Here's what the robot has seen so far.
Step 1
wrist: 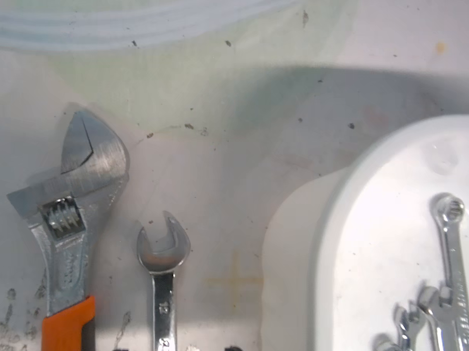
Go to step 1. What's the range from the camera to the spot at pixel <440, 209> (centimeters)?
approx. 17.8cm
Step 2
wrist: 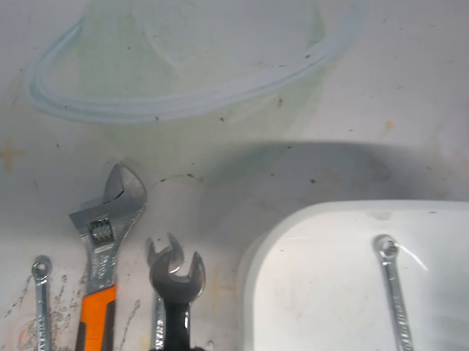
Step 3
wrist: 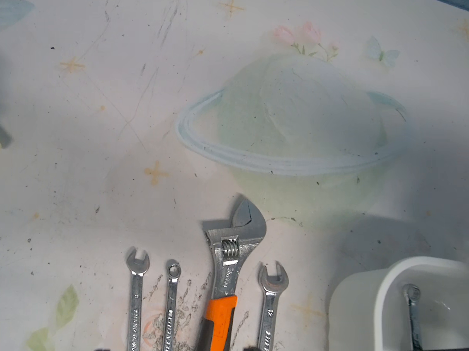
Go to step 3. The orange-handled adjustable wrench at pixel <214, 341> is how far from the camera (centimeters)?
approx. 20.0cm
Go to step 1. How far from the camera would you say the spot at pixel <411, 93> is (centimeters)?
approx. 18.1cm
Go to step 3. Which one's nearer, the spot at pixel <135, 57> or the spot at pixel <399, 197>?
the spot at pixel <135, 57>
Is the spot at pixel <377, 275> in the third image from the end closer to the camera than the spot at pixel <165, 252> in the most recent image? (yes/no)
yes
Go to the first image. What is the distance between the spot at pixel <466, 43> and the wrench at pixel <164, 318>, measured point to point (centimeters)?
approx. 22.8cm
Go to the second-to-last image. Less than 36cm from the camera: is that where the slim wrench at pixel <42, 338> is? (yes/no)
yes
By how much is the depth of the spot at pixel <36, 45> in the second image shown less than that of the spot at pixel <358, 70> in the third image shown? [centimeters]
17.9cm
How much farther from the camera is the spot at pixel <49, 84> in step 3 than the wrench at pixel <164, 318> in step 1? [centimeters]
11.0cm
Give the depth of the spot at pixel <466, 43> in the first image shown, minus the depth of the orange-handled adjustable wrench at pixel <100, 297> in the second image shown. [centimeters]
3.9cm
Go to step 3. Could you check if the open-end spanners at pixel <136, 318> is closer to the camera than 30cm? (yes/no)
yes
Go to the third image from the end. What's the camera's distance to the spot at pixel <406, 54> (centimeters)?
approx. 18.2cm
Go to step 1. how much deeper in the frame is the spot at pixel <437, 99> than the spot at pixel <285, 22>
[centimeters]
approx. 2.5cm
